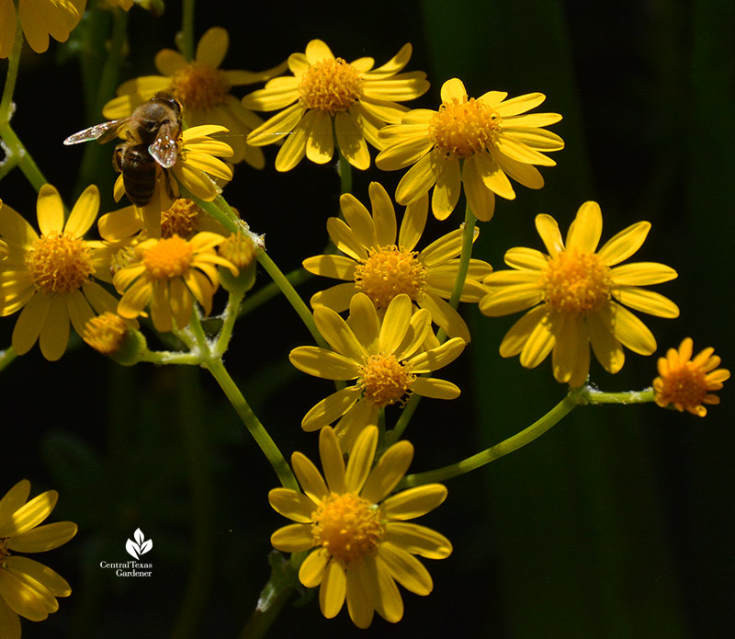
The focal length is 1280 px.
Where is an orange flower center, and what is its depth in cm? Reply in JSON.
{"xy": [464, 127], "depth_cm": 14.5}
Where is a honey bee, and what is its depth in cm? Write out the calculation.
Position in the image: (141, 143)
Opposite edges: (122, 183), (171, 95)
Size in pixels = sqrt((171 - 122)**2 + (183 - 95)**2) = 101 px
Physical size ~ 1.1 cm
Depth = focal length * physical size / size in pixels = 1280 * 1.1 / 101 = 13.9 cm
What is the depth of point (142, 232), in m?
0.143
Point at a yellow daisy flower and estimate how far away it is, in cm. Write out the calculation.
Position in the image: (360, 528)
Opposite edges: (327, 428), (391, 621)
Size in pixels = sqrt((391 - 327)**2 + (621 - 428)**2) = 203 px
Physical size ~ 2.1 cm
Depth = focal length * physical size / size in pixels = 1280 * 2.1 / 203 = 13.2 cm
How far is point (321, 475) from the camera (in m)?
0.135
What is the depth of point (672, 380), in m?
0.131
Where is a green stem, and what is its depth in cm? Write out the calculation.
Position in the image: (441, 333)
Opposite edges: (391, 443), (474, 215)
Size in pixels = sqrt((474 - 391)**2 + (443 - 215)**2) = 243 px
Physical size ~ 2.7 cm
Depth = focal length * physical size / size in pixels = 1280 * 2.7 / 243 = 14.2 cm
